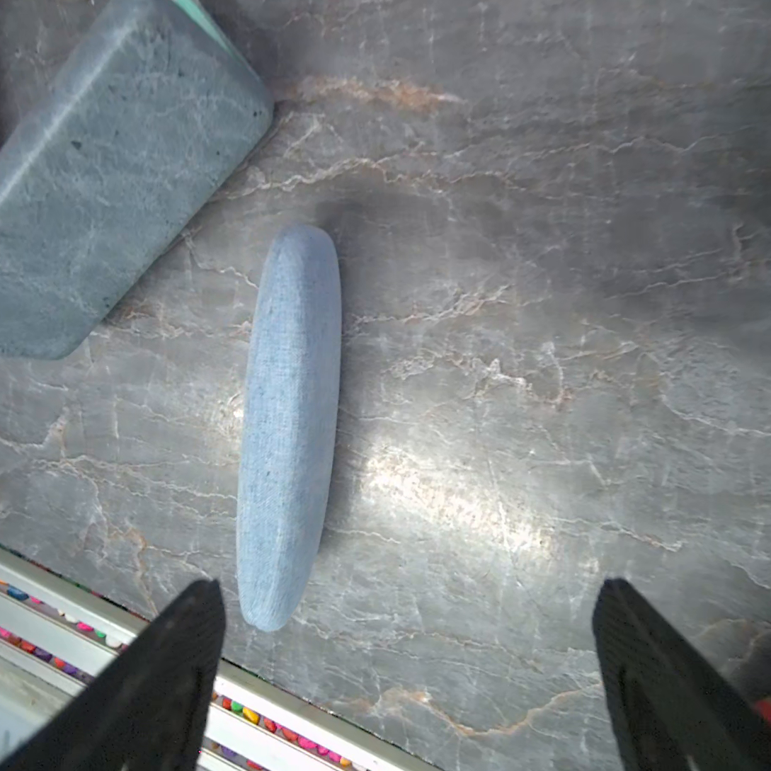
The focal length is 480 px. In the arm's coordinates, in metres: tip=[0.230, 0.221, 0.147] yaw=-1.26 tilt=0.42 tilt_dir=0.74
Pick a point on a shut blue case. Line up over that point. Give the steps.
Shut blue case: at (289, 428)
Spot straight below the gripper: (456, 431)
Offset right in the image ≈ -0.059 m
Offset up in the image ≈ 0.013 m
Image right, in the arm's axes = (cos(yaw), sin(yaw)) = (cos(-1.26), sin(-1.26)) = (0.306, -0.952)
Image up, in the arm's axes = (-sin(yaw), cos(yaw)) = (0.952, 0.306)
Move = offset right * image right + offset up * image up = -0.059 * (0.306, -0.952) + 0.013 * (0.952, 0.306) = (-0.006, 0.060) m
New position = tip + move = (0.230, 0.221) + (-0.006, 0.060) = (0.224, 0.281) m
Distance to move = sqrt((-0.006)^2 + 0.060^2) = 0.060 m
Lined up already (within 0.02 m)? 0.060 >= 0.02, so no
